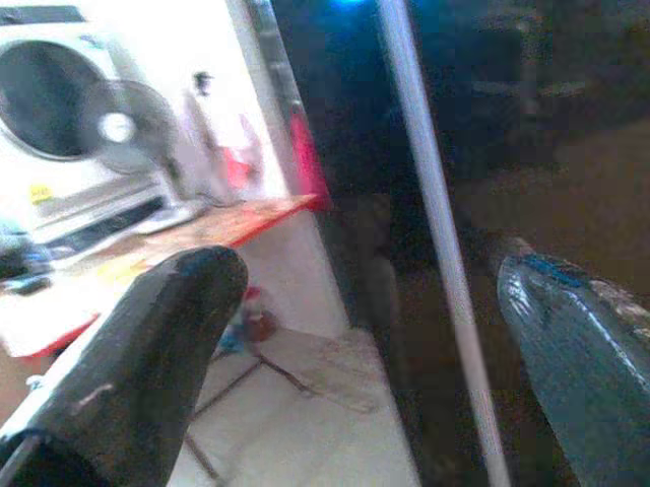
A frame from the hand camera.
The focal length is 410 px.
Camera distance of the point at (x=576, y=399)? In camera coordinates, the point at (x=576, y=399) has a depth of 7.2 cm.
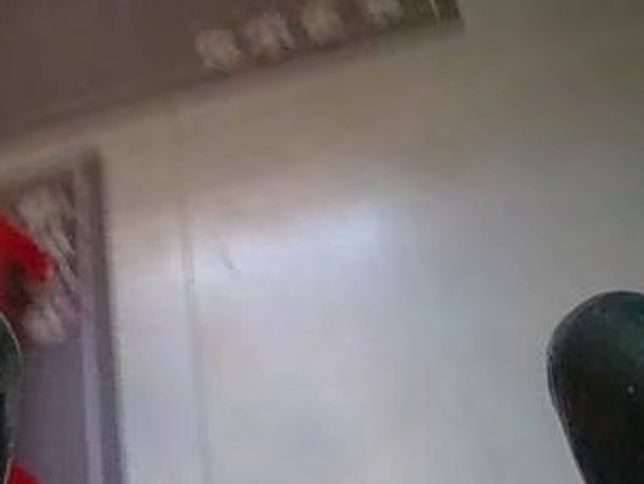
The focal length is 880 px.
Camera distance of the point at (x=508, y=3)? In camera coordinates, the point at (x=508, y=3) has a depth of 97.4 cm.
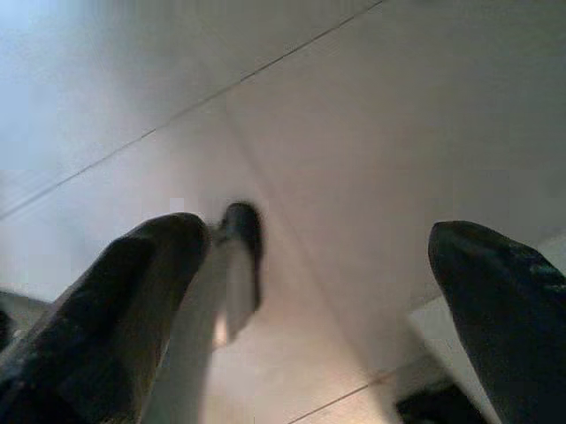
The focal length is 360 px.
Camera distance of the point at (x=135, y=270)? In camera coordinates, the point at (x=135, y=270) has a depth of 6.7 cm.
